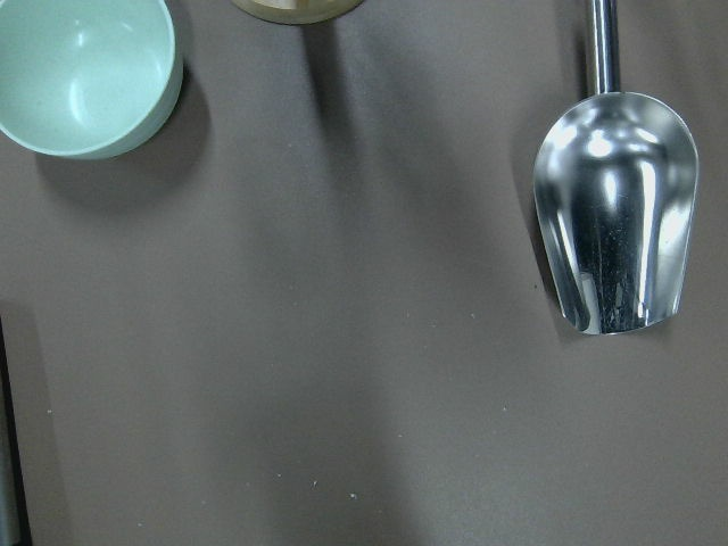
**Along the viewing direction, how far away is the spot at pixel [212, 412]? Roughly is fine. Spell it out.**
Three hundred sixty millimetres.

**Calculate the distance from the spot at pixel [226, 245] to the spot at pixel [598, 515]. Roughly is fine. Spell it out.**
Three hundred two millimetres.

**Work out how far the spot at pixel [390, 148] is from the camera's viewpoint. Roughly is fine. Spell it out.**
Three hundred sixty-eight millimetres.

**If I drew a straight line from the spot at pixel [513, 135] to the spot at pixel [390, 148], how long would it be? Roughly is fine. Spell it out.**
Eighty-four millimetres.

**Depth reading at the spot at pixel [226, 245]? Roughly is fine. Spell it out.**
Three hundred seventy-one millimetres.

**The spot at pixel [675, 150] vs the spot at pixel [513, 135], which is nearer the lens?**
The spot at pixel [675, 150].

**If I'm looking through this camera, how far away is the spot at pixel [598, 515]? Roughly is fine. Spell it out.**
Three hundred thirty millimetres.

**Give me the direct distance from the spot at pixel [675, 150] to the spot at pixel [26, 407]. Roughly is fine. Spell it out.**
Four hundred sixty millimetres.

